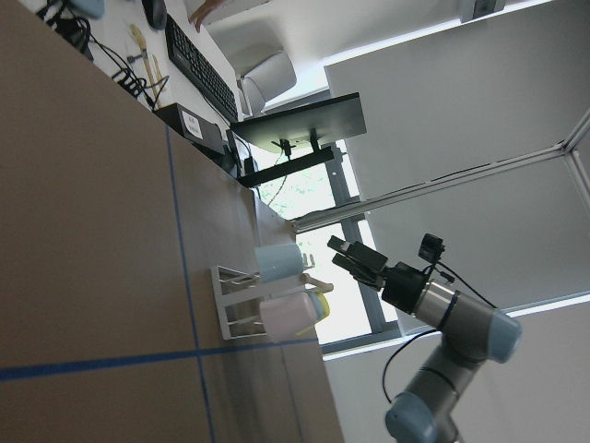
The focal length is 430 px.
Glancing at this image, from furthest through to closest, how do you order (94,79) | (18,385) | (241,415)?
(241,415) > (94,79) > (18,385)

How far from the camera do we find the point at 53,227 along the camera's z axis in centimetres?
45.4

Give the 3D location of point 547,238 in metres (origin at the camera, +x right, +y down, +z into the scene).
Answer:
(1.380, 0.080, 2.346)

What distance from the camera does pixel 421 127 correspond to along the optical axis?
2638 millimetres

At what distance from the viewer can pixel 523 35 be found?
2.565 metres

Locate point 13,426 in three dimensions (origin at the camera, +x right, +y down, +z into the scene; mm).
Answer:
(-232, 166, 349)

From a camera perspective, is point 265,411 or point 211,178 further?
point 211,178

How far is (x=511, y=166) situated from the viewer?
133.4 centimetres

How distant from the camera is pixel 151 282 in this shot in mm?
600

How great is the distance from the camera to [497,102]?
2.548 meters

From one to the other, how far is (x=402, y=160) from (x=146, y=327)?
2315mm

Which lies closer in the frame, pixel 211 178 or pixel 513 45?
pixel 211 178

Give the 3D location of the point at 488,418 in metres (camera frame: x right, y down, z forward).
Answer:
(0.993, 1.002, 2.203)

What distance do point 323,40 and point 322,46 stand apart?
0.057m

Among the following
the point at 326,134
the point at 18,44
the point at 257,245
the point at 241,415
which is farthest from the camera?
the point at 326,134

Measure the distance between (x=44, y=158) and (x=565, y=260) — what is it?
2.544 m

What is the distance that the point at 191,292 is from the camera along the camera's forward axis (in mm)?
697

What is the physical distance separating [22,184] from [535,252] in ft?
8.208

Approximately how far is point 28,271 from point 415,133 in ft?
8.270

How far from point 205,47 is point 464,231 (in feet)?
5.706

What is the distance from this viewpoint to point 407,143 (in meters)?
2.650

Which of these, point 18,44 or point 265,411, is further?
point 265,411

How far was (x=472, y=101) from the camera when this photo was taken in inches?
101.71
